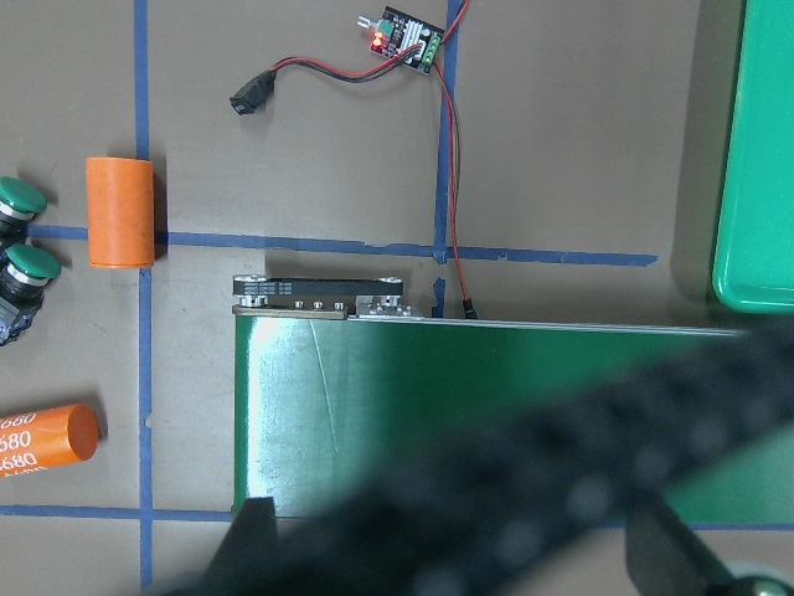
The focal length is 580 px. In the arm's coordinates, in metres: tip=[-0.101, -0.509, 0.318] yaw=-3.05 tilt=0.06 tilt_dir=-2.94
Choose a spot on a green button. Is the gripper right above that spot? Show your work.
Green button: at (17, 193)
Spot straight below the gripper: (445, 506)
Error right in the image ≈ -0.285 m
Error up in the image ≈ 0.116 m
Image right, in the arm's axes = (cos(yaw), sin(yaw)) = (cos(-3.05), sin(-3.05)) = (-0.996, -0.091)
Image up, in the arm's axes = (-sin(yaw), cos(yaw)) = (0.091, -0.996)
Move = error right × image right + error up × image up = -0.285 × (-0.996, -0.091) + 0.116 × (0.091, -0.996) = (0.294, -0.090) m
New position = tip + move = (-0.101, -0.509) + (0.294, -0.090) = (0.193, -0.599) m
Distance to move = √(0.294² + (-0.090)²) = 0.307 m
Lined up (within 0.02 m)? 0.307 ≥ 0.02, so no
